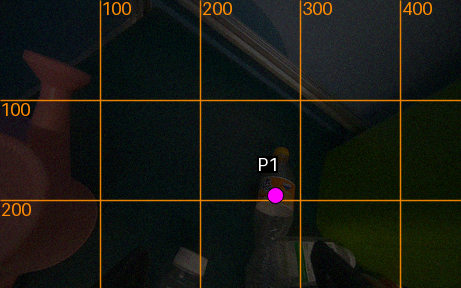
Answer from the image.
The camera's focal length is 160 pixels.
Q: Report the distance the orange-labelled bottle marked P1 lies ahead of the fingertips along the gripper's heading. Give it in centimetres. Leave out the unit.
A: 14.2
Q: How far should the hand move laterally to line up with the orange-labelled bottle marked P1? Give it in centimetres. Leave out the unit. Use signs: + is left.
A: -7.9
